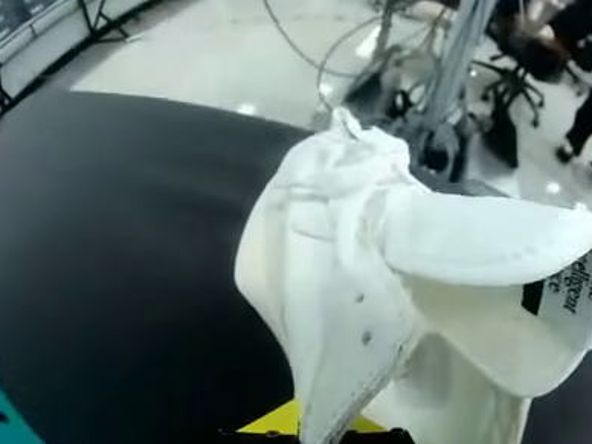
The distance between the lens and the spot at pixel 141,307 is 237 mm.
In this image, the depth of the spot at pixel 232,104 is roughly 1632 mm.
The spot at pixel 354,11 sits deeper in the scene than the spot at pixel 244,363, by 2259 mm.
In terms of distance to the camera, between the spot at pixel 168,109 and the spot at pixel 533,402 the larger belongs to the spot at pixel 168,109.
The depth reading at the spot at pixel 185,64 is 1913 mm.
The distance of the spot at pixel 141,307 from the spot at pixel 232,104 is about 1576 mm.
